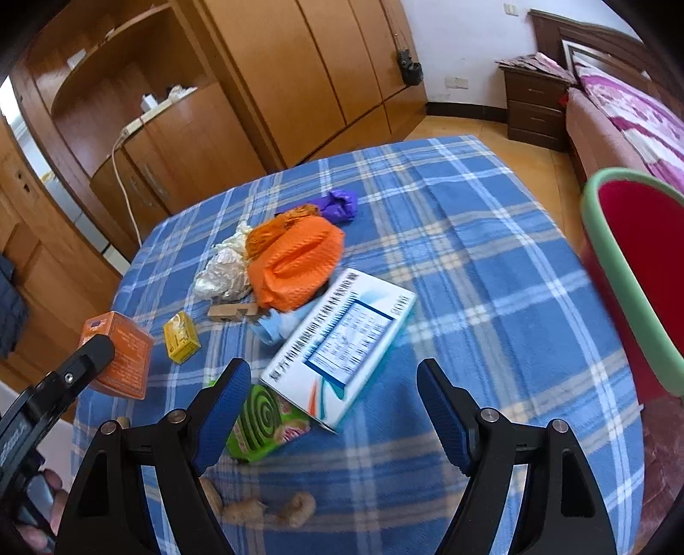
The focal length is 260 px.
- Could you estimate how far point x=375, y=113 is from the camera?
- 43.7 inches
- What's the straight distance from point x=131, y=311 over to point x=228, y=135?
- 25.5 inches
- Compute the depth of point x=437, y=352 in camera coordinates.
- 5.5 inches
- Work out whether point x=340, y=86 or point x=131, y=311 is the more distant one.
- point x=340, y=86
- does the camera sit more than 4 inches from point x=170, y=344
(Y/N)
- Y
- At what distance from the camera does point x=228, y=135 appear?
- 26.0 inches
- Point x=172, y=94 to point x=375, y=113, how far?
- 37.9 inches
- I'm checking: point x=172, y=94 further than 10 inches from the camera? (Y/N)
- Y
